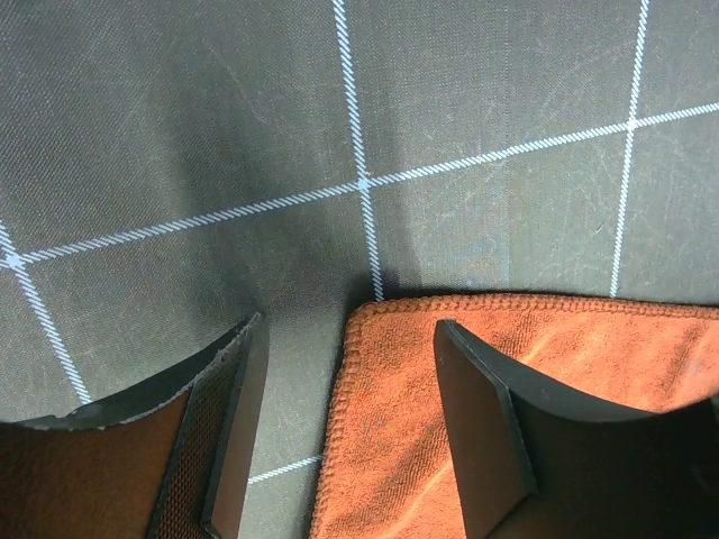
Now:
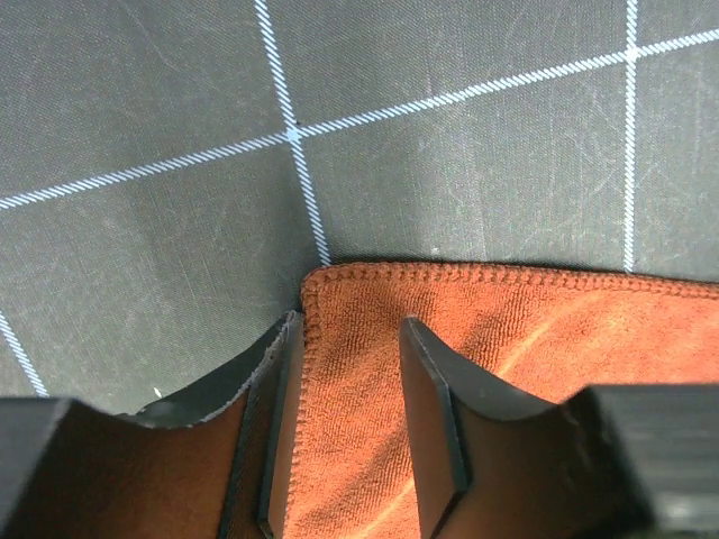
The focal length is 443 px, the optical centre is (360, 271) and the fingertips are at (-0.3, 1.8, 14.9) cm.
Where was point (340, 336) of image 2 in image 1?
[379, 360]
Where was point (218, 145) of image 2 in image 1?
[296, 192]
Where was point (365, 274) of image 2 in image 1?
[408, 307]
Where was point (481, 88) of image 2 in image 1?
[519, 148]
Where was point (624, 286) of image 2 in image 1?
[605, 309]
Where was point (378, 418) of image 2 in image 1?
[403, 428]
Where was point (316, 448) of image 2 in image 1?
[349, 459]
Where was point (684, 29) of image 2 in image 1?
[669, 107]
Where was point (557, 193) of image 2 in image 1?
[567, 235]
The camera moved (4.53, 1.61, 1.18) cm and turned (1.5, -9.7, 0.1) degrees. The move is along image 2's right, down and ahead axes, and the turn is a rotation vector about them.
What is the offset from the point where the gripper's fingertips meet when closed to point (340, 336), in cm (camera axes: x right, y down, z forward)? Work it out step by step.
In image 1: (379, 360)
Lens distortion: small
Corrected for the turn = (379, 360) rotated by (-1.5, 9.7, -0.1) degrees = (456, 374)
Parallax in x = 456 − 340 = 116 px
Pixels from centre = 456 − 360 = 96 px
Depth = (focal length × move right − pixels from centre × move ahead) ÷ parallax = (443 × 4.53 − 96 × 1.18) ÷ 116 = (2006.79 − 113.28) ÷ 116 = 1893.51 ÷ 116 = 16.3 cm
Right of the camera = (x − centre x) × depth ÷ focal length = (340 − 360) × 16.3 ÷ 443 = -0.7 cm
Down from the camera = (y − centre y) × depth ÷ focal length = (336 − 271) × 16.3 ÷ 443 = 2.4 cm
From the fingertips = (right, down, depth) − fingertips = (-0.7, 2.4, 16.3) − (-0.3, 1.8, 14.9) = (-0.4, 0.6, 1.4) cm
Between the fingers? maybe
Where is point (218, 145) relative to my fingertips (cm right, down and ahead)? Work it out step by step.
In image 1: (296, 192)
Lens distortion: small
Corrected for the turn = (296, 192) rotated by (-1.5, 9.7, -0.1) degrees = (371, 205)
Parallax in x = 371 − 218 = 153 px
Pixels from centre = 371 − 360 = 11 px
Depth = (focal length × move right − pixels from centre × move ahead) ÷ parallax = (443 × 4.53 − 11 × 1.18) ÷ 153 = (2006.79 − 12.98) ÷ 153 = 1993.81 ÷ 153 = 13.0 cm
Right of the camera = (x − centre x) × depth ÷ focal length = (218 − 360) × 13.0 ÷ 443 = -4.2 cm
Down from the camera = (y − centre y) × depth ÷ focal length = (145 − 271) × 13.0 ÷ 443 = -3.7 cm
From the fingertips = (right, down, depth) − fingertips = (-4.2, -3.7, 13.0) − (-0.3, 1.8, 14.9) = (-3.9, -5.5, -1.9) cm
Between the fingers? no
